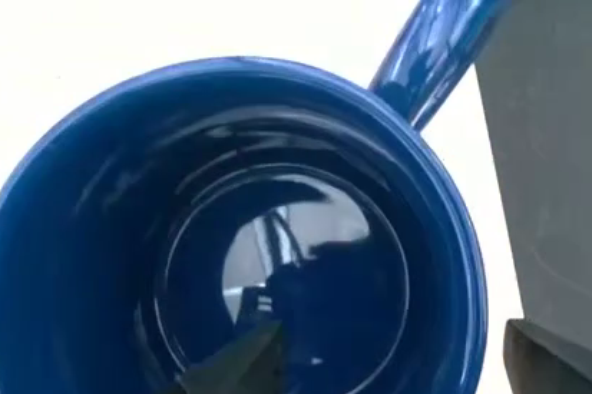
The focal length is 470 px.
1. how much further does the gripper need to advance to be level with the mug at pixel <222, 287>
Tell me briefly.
It's 1.7 inches.
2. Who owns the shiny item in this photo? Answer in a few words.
Can't tell from the photo.
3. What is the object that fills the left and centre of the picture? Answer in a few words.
A blue mug.
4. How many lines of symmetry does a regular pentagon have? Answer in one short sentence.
A regular pentagon has five lines of symmetry.
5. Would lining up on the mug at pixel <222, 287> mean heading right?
no
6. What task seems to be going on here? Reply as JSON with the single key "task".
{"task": "possibly reaching for or handling a mug with a gripper"}
